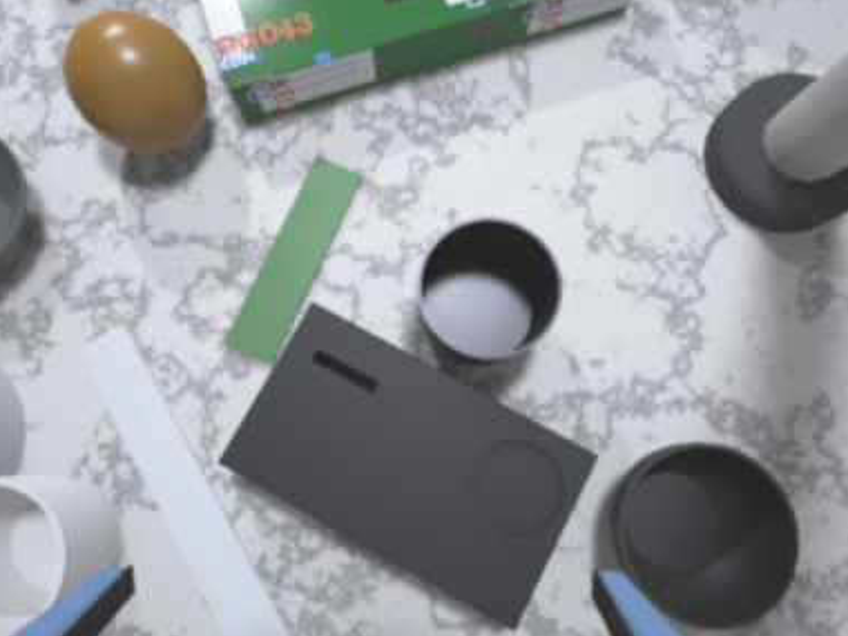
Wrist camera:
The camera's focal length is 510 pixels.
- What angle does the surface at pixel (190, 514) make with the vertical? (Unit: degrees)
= 90
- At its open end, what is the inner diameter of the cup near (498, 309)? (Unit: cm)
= 6.4
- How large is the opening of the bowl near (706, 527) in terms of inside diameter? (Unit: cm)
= 7.8
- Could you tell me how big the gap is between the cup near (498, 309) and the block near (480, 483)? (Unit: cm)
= 0.9
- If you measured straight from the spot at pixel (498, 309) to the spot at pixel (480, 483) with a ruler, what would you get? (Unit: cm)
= 9.5
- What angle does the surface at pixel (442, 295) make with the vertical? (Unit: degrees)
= 90
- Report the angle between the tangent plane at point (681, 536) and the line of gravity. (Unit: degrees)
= 90
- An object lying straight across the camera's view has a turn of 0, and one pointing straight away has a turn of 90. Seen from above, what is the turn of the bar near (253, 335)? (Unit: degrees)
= 67
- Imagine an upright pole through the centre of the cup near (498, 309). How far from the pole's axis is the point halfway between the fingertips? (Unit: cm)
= 10.1
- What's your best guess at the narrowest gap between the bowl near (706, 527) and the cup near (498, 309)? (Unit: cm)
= 7.6
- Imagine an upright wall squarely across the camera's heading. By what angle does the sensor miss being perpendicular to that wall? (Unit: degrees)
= 12
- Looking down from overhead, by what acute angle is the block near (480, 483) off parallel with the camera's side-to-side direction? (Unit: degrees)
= 28
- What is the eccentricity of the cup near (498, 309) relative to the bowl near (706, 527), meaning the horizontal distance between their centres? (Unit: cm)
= 15.1
